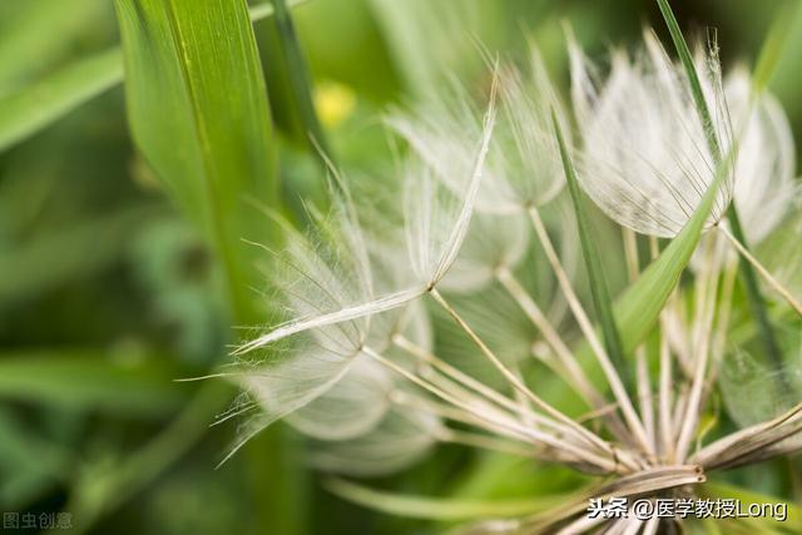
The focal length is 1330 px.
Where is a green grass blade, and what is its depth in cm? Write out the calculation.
Pixel: (592, 261)
Endpoints: (552, 110), (627, 379)
Size in pixels = sqrt((627 - 552)**2 + (379 - 110)**2) = 279 px
Actual size ~ 3.3 cm
Depth = focal length * actual size / size in pixels = 1330 * 3.3 / 279 = 15.7 cm
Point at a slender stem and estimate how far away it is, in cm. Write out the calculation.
Pixel: (515, 379)
Endpoints: (431, 295), (609, 450)
Size in pixels = sqrt((609 - 431)**2 + (450 - 295)**2) = 236 px
Actual size ~ 2.7 cm
Depth = focal length * actual size / size in pixels = 1330 * 2.7 / 236 = 15.2 cm
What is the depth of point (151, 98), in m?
0.171
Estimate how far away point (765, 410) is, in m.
0.158
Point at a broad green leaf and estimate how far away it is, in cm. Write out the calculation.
Pixel: (650, 287)
Endpoints: (560, 405), (731, 152)
Size in pixels = sqrt((731 - 560)**2 + (405 - 152)**2) = 305 px
Actual size ~ 3.5 cm
Depth = focal length * actual size / size in pixels = 1330 * 3.5 / 305 = 15.3 cm
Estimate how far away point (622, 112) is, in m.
0.176
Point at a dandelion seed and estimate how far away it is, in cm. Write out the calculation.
Pixel: (648, 139)
Endpoints: (625, 54), (673, 234)
Size in pixels = sqrt((673 - 625)**2 + (234 - 54)**2) = 186 px
Actual size ~ 2.3 cm
Depth = focal length * actual size / size in pixels = 1330 * 2.3 / 186 = 16.4 cm
